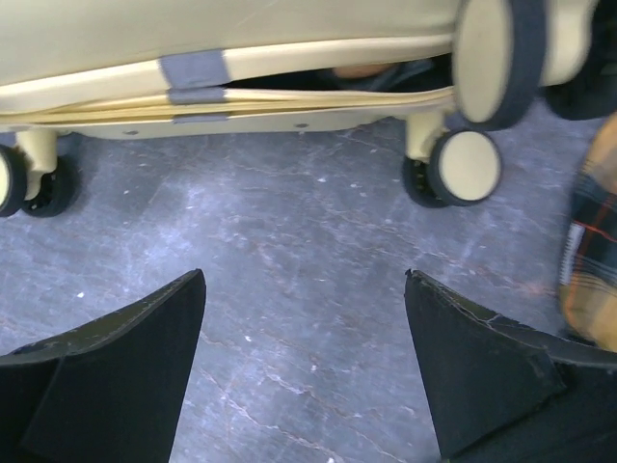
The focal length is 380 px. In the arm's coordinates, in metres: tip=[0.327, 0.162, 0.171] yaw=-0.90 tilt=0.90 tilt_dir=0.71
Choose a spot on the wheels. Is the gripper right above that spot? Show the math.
Wheels: at (466, 166)
Where the gripper would land: (313, 255)
Gap right in the image: about 0.104 m
Gap up in the image: about 0.063 m
Image right, in the arm's axes = (cos(yaw), sin(yaw)) = (cos(-0.90), sin(-0.90)) = (0.622, -0.783)
Image up, in the arm's axes = (-sin(yaw), cos(yaw)) = (0.783, 0.622)
Move = gap right * image right + gap up * image up = 0.104 * (0.622, -0.783) + 0.063 * (0.783, 0.622) = (0.114, -0.042) m
Target = tip + move = (0.327, 0.162) + (0.114, -0.042) = (0.441, 0.120) m
Distance to move = sqrt(0.114^2 + (-0.042)^2) = 0.121 m
Lined up (within 0.02 m)? 0.121 >= 0.02, so no
